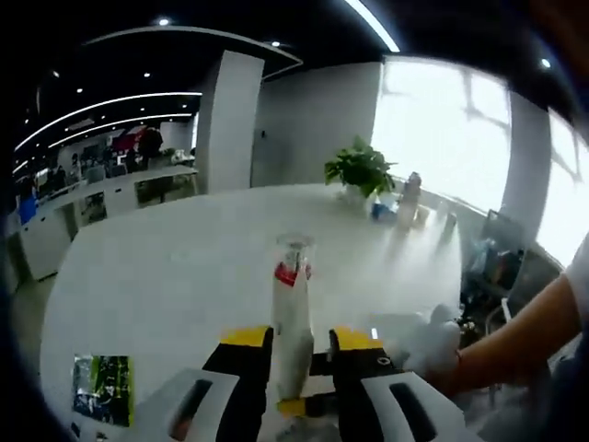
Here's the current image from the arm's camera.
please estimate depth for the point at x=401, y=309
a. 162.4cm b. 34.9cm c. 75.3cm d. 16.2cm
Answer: b. 34.9cm
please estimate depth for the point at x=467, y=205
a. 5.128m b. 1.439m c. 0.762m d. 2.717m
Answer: b. 1.439m
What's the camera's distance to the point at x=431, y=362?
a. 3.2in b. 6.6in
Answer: a. 3.2in
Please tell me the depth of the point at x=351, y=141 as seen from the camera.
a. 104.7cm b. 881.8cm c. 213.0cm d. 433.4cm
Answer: c. 213.0cm
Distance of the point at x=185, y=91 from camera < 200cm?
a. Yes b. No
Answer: b. No
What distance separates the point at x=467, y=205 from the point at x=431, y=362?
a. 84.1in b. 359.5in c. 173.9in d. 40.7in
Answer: a. 84.1in
